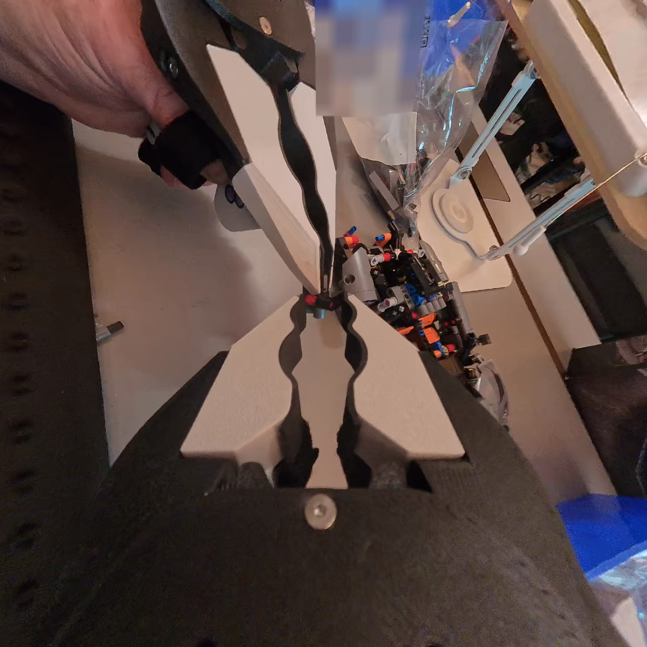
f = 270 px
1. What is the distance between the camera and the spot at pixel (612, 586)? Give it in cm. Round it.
21
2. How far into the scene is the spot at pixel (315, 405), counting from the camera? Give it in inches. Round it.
8
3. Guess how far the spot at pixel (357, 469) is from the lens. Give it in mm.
208
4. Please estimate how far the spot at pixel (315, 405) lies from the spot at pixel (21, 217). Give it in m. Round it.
0.21
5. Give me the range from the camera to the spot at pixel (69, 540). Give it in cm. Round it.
12
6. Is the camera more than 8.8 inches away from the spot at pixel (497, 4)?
yes
